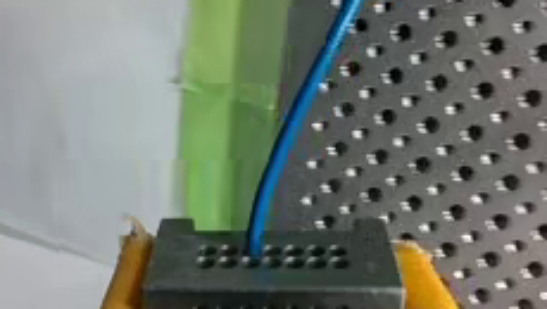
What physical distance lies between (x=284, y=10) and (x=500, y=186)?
5.10 inches

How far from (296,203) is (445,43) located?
10.8 centimetres

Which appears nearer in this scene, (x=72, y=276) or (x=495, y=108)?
(x=495, y=108)

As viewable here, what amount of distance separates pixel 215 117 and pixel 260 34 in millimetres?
50

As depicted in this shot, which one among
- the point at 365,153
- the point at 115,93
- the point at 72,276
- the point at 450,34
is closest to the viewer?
the point at 450,34

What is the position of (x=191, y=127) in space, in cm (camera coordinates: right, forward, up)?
(-4.2, 36.9, 1.4)

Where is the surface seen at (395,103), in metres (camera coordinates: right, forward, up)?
(0.057, 0.334, 0.024)

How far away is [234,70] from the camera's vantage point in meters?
0.353

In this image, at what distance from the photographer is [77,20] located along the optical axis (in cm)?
37.1

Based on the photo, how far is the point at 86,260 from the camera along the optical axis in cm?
41.8

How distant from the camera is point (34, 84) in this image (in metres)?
0.392

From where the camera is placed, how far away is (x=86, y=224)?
1.343 feet

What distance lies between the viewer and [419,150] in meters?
0.338

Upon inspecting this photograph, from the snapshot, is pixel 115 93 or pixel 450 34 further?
pixel 115 93

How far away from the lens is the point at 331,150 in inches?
13.90

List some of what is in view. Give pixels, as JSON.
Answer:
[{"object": "dark connector", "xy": [274, 284]}, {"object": "blue cable", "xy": [315, 82]}]

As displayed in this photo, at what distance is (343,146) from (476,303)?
101mm

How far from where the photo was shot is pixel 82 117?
38.8cm
